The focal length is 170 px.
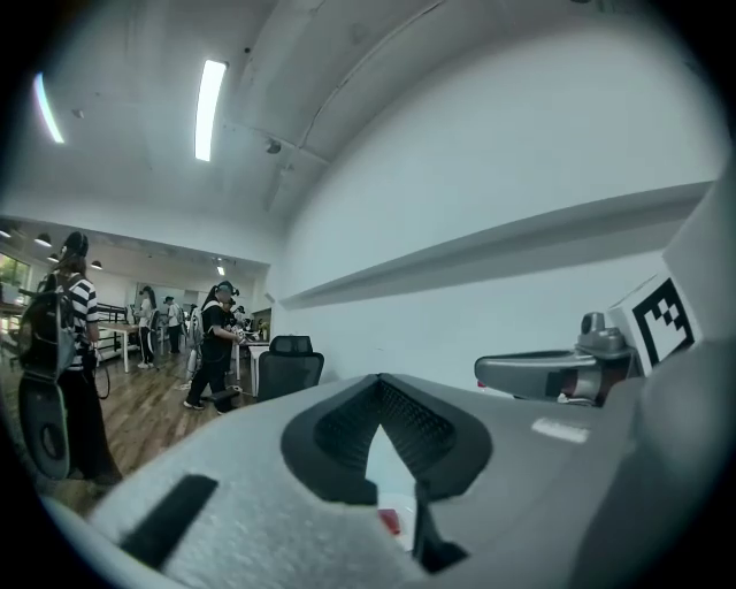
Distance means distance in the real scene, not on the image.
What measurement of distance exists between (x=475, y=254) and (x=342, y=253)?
0.88 m

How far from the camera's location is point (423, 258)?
84.4cm

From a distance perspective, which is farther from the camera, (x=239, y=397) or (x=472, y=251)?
(x=239, y=397)

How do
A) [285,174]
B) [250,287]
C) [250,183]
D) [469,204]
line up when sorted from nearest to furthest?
1. [469,204]
2. [285,174]
3. [250,183]
4. [250,287]

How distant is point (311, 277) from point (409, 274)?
1025mm

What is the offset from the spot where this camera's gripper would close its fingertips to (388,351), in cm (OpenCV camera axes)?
(9.9, 30.4, 90.8)

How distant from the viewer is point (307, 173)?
76.64 inches

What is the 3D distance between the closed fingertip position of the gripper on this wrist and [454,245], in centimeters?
72.9

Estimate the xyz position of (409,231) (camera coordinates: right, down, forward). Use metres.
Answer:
(0.193, -0.297, 0.809)

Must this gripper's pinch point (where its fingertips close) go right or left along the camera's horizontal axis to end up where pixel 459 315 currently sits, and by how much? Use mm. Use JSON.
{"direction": "right", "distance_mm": 395}

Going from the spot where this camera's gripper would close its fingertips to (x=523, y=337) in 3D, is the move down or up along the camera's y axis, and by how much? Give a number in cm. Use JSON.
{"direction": "down", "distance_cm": 11.7}

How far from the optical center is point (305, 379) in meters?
1.17

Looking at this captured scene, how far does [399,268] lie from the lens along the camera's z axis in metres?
1.01

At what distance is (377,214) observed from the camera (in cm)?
101.0

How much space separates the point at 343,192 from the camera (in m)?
1.41

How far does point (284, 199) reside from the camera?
7.902 feet

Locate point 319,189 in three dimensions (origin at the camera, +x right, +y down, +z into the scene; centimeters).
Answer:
(-62.9, -127.3, 190.6)

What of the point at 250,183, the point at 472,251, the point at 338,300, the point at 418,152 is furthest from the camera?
the point at 250,183

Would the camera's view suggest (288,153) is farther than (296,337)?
Yes

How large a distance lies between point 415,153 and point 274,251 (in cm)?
267.6

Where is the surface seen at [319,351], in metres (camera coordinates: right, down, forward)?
(-0.514, 0.592, 1.657)

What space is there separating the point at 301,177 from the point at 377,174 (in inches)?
60.95

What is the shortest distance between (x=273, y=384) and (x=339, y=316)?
0.75m

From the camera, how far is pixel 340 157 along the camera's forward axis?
1621 mm

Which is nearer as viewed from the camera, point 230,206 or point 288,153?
point 288,153

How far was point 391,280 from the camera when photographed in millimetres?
1074

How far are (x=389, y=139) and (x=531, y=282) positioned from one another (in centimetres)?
129.7
